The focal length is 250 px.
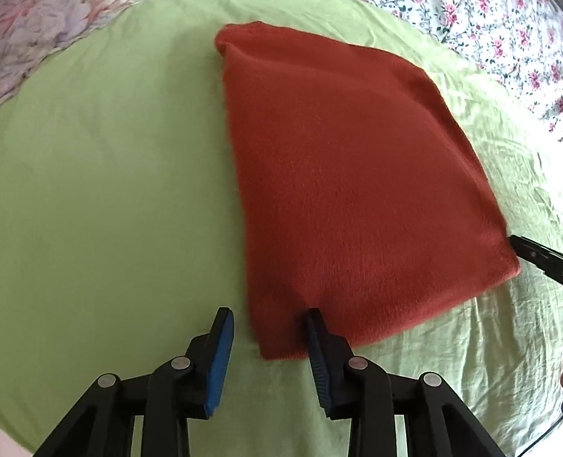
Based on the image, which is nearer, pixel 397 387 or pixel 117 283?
pixel 397 387

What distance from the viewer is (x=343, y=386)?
0.066 metres

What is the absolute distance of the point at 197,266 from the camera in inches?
5.39

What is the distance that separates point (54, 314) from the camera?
0.340 feet

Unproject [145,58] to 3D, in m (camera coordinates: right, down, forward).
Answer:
(-0.149, -0.199, 0.211)

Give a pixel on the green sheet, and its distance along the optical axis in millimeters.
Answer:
(87, 204), 137 millimeters

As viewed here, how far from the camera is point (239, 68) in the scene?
0.561ft

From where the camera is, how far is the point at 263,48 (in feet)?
0.628

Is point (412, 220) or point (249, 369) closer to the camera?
point (249, 369)

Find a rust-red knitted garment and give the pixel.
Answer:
(346, 196)

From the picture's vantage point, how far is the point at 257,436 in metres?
0.103

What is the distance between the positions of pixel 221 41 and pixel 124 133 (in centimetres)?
13.1

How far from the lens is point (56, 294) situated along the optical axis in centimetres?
10.8

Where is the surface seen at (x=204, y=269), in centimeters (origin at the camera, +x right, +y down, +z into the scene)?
(-4.4, 2.3, 13.7)

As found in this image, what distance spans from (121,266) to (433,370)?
219mm

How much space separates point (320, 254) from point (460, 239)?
11.4 centimetres

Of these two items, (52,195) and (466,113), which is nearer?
(52,195)

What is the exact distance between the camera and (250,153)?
143mm

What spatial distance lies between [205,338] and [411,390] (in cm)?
7.9

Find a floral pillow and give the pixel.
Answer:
(21,40)
